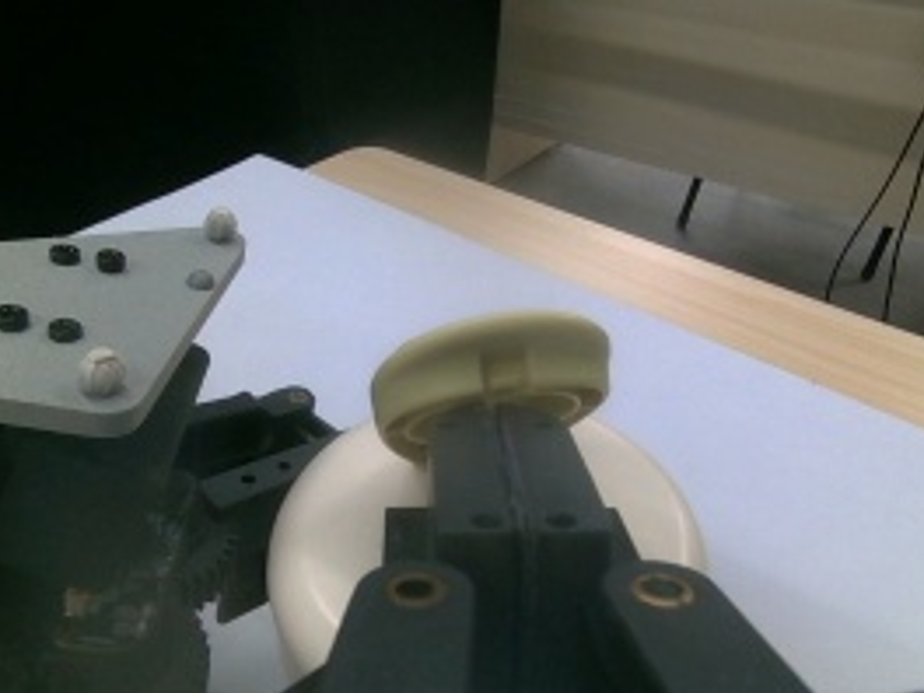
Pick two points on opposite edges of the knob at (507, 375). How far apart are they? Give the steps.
Physical size ≈ 3.6 cm
Opposite edges: (372, 411), (606, 350)
Size in pixels = √((606 − 372)² + (411 − 350)²) = 242 px
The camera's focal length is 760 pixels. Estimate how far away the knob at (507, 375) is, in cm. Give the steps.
Distance from the camera = focal length × physical size / size in pixels = 760 × 3.6 / 242 = 11.3 cm
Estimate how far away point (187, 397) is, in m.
0.12
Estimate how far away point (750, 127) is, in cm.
132.8
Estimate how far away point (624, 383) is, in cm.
33.8
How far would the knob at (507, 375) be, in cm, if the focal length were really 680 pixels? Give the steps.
Distance from the camera = focal length × physical size / size in pixels = 680 × 3.6 / 242 = 10.1 cm
